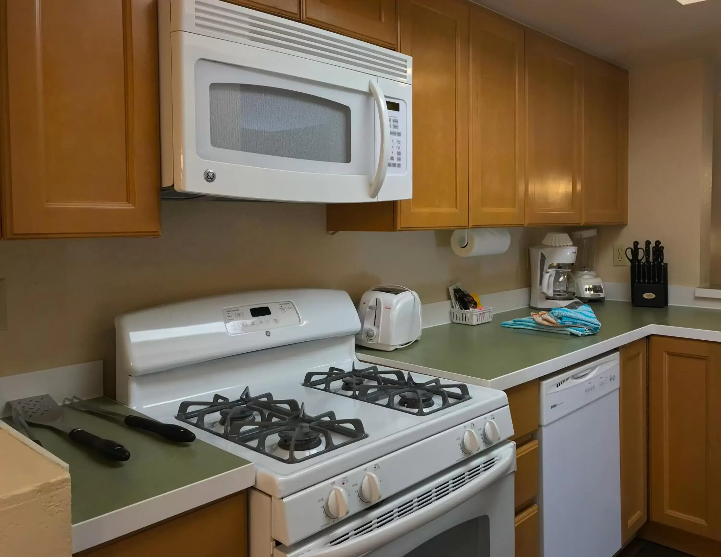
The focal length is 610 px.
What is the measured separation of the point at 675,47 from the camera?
258 cm

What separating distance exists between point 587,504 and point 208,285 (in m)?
1.35

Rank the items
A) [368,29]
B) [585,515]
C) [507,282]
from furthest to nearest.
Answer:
[507,282] → [585,515] → [368,29]

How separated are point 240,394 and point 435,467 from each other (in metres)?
0.55

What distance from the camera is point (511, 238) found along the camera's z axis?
276 centimetres

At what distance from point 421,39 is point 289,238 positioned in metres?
0.71

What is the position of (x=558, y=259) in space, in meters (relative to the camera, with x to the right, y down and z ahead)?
(0.86, -0.08, 2.65)

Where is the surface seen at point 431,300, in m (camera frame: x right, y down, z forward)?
(0.27, 0.08, 2.36)

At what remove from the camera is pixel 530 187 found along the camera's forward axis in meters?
2.29

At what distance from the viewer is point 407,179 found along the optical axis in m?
1.67

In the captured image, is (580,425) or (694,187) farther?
(694,187)

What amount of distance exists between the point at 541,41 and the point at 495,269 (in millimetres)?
947

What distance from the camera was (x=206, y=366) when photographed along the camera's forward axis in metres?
1.51

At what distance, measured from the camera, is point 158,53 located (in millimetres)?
1236

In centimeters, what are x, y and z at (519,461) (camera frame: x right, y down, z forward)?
(42, 49, 162)

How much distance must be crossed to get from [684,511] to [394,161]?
5.84ft

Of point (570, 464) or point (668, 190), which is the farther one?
point (668, 190)

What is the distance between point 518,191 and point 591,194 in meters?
0.65

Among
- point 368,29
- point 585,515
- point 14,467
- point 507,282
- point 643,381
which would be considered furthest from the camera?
point 507,282

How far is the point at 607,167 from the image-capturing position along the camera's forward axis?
110 inches

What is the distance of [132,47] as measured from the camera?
1.19 m

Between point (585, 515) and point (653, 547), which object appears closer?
point (585, 515)

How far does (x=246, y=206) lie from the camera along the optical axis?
173cm
